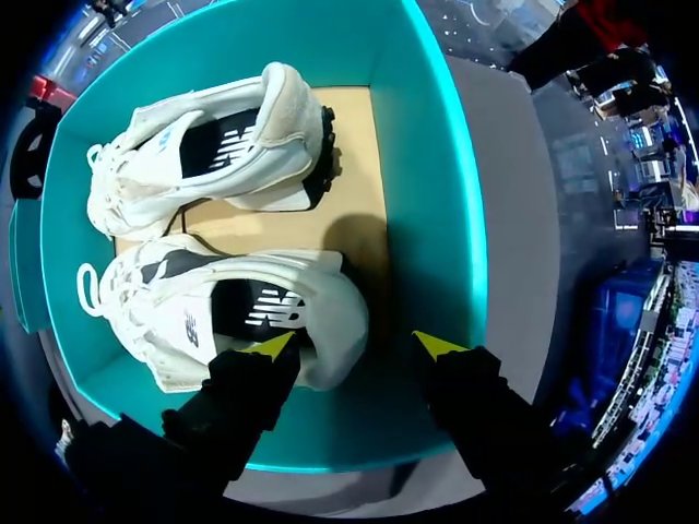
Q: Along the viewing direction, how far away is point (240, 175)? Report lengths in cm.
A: 11.4 cm or so.
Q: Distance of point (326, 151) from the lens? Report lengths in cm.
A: Roughly 15.3 cm.
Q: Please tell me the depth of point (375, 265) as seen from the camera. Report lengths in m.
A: About 0.216 m from the camera.
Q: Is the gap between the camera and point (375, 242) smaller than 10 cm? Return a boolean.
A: False
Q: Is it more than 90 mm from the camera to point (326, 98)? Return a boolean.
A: True
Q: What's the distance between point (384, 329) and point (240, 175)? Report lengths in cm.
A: 18.5 cm
